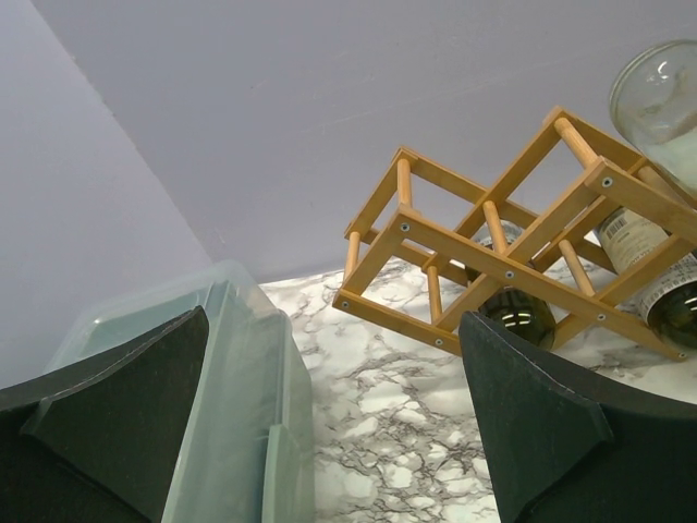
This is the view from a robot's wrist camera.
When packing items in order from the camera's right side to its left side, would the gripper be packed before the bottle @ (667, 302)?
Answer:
no
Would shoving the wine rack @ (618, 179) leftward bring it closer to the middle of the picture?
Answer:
yes
